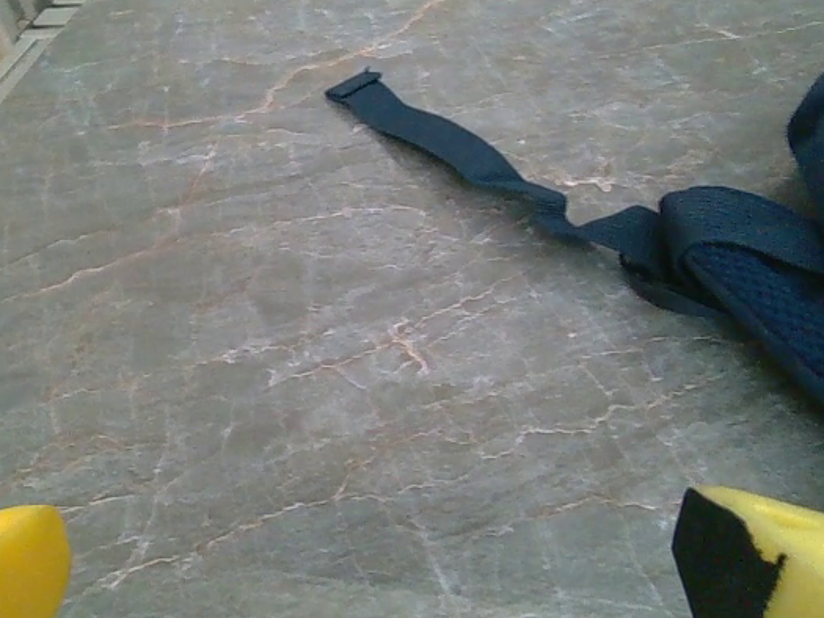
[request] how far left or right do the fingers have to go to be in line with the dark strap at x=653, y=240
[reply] Right: 9.3 cm.
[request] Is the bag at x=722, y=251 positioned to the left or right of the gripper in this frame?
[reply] Right.
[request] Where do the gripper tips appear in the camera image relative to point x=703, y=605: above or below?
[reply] Above.
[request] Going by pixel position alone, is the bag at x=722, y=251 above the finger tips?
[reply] Yes.
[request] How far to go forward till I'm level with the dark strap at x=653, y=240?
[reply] 12.2 cm.
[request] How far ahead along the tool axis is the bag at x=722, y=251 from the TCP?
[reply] 9.8 cm.
